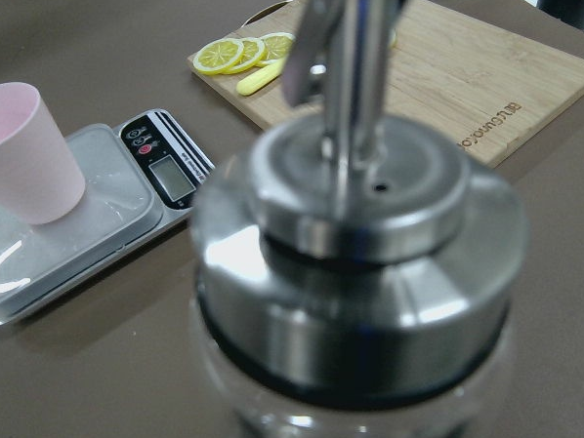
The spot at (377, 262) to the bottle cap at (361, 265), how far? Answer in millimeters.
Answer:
approx. 6 mm
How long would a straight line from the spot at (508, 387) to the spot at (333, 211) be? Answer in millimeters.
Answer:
approx. 176 mm
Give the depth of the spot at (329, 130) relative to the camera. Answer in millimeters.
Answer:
approx. 159 mm
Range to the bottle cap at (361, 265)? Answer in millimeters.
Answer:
approx. 164 mm
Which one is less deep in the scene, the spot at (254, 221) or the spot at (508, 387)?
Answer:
the spot at (254, 221)
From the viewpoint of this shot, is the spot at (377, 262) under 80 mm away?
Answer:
nope
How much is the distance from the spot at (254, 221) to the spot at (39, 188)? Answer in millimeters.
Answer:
approx. 216 mm
